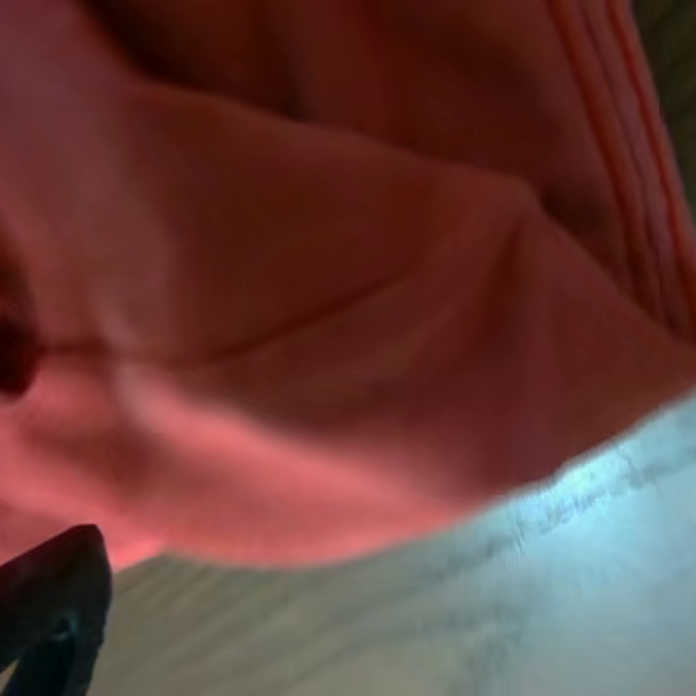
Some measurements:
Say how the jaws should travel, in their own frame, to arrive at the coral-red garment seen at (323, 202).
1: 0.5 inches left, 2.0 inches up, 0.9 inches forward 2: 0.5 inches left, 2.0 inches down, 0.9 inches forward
1
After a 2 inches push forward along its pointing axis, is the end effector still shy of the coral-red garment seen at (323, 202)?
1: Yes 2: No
2
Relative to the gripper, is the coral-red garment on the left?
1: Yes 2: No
1
